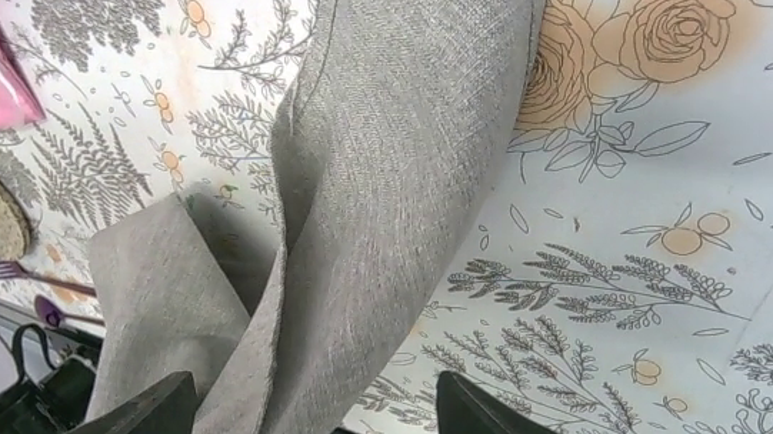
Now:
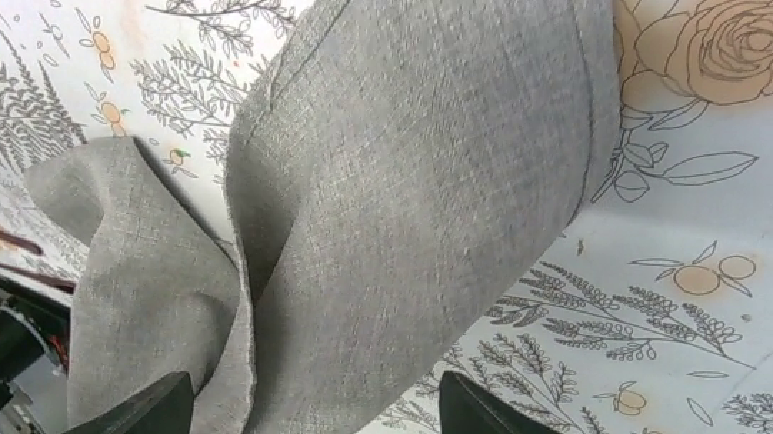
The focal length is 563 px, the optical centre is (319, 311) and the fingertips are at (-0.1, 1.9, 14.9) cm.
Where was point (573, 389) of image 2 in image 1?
[593, 365]
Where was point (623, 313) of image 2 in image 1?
[624, 282]
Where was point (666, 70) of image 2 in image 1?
[620, 61]
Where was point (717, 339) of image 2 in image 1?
[711, 295]
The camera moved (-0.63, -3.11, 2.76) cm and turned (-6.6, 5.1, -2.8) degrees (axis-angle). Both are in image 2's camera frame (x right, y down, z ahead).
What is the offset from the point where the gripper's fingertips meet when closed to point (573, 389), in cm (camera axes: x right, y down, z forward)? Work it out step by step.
Match in image 1: (593, 365)
Lens distortion: small
With the camera's turn undone = (593, 365) rotated by (6.6, -5.1, 2.8) degrees = (531, 311)
Shift in y = 311 - 389 = -78 px
Pixels from centre = 311 - 311 = 0 px
Depth = (focal length · move down - pixels from centre · move ahead) / shift = (563 · (-3.11) - 0 · 2.76) / (-78) = (-1750.93 - 0) / (-78) = -1750.93 / (-78) = 22.4 cm
Right of the camera = (x - centre x) · depth / focal length = (573 - 319) · 22.4 / 563 = 10.1 cm
Down from the camera = (y - centre y) · depth / focal length = (389 - 311) · 22.4 / 563 = 3.1 cm
From the fingertips = (right, down, depth) - fingertips = (10.1, 3.1, 22.4) - (-0.1, 1.9, 14.9) = (10.2, 1.2, 7.5) cm
Is that point where the fingertips would close? no
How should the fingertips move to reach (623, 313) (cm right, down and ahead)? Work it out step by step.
Match in image 1: (624, 282)
Lens distortion: small
With the camera's turn undone = (624, 282) rotated by (6.6, -5.1, 2.8) degrees = (567, 232)
Shift in y = 232 - 313 = -81 px
Pixels from centre = 232 - 311 = -79 px
Depth = (focal length · move down - pixels from centre · move ahead) / shift = (563 · (-3.11) - (-79) · 2.76) / (-81) = (-1750.93 - (-218.04)) / (-81) = -1532.89 / (-81) = 18.9 cm
Right of the camera = (x - centre x) · depth / focal length = (623 - 319) · 18.9 / 563 = 10.2 cm
Down from the camera = (y - centre y) · depth / focal length = (313 - 311) · 18.9 / 563 = 0.1 cm
From the fingertips = (right, down, depth) - fingertips = (10.2, 0.1, 18.9) - (-0.1, 1.9, 14.9) = (10.3, -1.8, 4.0) cm
Is that point where the fingertips would close? no
